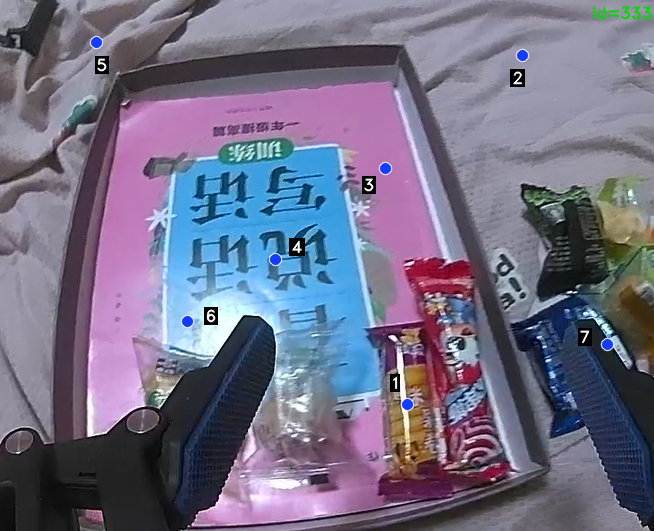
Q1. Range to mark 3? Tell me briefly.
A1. The range from the camera to mark 3 is 30 centimeters.

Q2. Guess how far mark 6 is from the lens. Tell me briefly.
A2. Looking through the camera, mark 6 is about 25 centimeters away.

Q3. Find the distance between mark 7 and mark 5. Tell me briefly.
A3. The direct distance between mark 7 and mark 5 works out to 47 centimeters.

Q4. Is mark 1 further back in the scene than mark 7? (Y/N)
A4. Y.

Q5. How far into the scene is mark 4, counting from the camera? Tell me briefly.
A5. The depth of mark 4 is 27 centimeters.

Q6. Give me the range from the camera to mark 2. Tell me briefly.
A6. In this image, the depth of mark 2 is roughly 36 centimeters.

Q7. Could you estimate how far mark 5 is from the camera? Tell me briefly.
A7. The estimated depth of mark 5 from the camera is 38 centimeters.

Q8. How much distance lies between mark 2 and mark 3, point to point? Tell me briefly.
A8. In the real scene, mark 2 and mark 3 are separated by 19 centimeters, point to point.

